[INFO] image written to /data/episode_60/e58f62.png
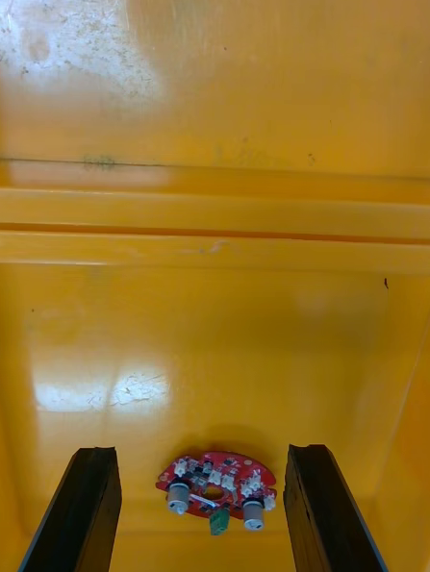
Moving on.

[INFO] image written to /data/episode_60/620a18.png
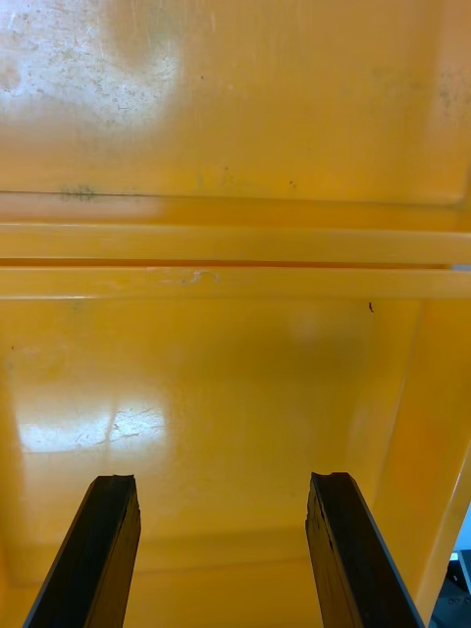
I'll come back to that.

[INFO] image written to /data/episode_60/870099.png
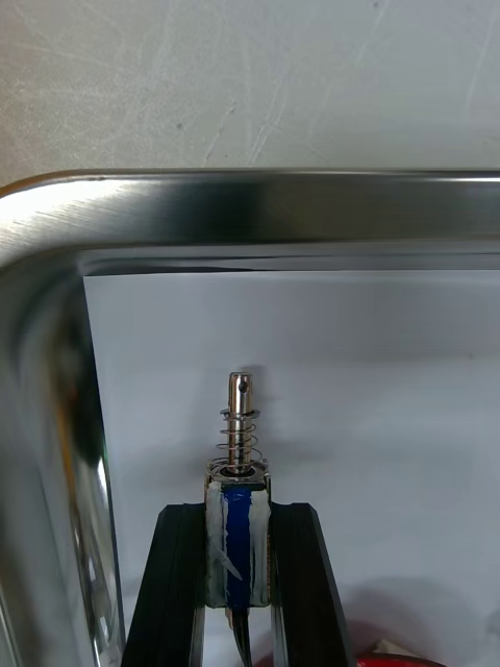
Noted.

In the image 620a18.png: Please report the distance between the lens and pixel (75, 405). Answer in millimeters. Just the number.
256

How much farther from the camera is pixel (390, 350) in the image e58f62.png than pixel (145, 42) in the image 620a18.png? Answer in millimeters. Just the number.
82

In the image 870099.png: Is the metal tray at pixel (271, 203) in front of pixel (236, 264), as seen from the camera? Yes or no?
Yes.

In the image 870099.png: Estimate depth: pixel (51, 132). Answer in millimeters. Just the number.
90

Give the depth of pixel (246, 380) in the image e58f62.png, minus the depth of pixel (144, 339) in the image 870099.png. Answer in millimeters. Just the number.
169

